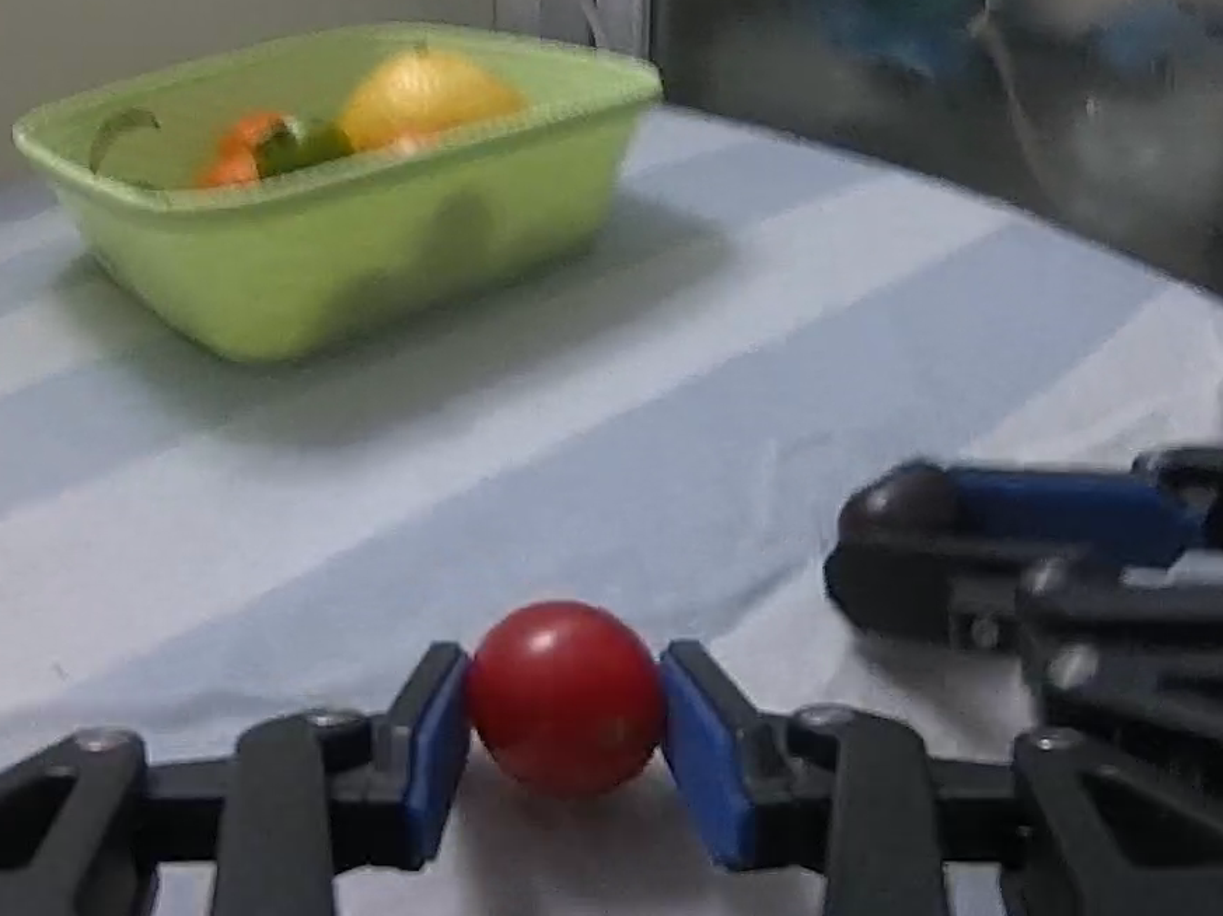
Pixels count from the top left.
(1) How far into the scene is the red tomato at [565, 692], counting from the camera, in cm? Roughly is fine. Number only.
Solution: 14
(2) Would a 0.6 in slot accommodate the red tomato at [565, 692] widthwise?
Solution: no
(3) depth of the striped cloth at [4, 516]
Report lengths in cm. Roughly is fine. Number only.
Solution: 22
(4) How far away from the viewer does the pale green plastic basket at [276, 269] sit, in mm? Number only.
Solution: 246
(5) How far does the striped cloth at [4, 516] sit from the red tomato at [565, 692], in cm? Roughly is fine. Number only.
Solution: 15
